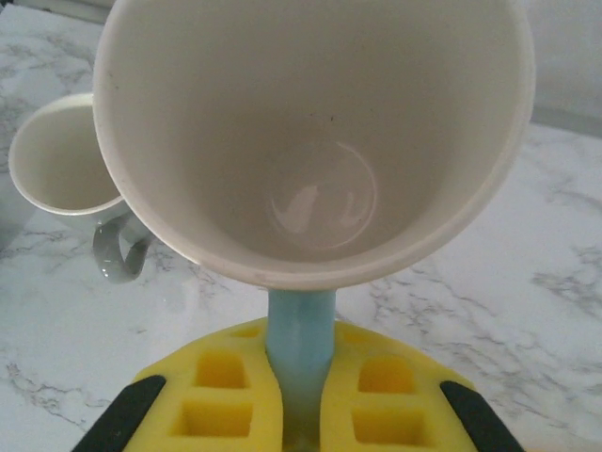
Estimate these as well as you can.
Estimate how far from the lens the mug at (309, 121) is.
0.123 m
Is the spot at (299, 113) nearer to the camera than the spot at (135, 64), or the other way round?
The spot at (135, 64)
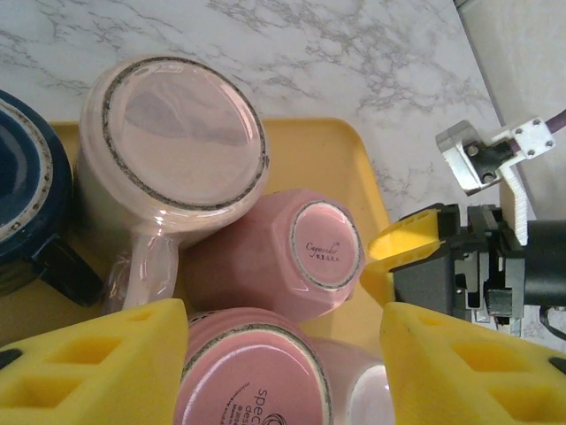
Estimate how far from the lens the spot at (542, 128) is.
0.187 m
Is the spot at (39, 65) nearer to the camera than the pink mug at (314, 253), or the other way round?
The pink mug at (314, 253)
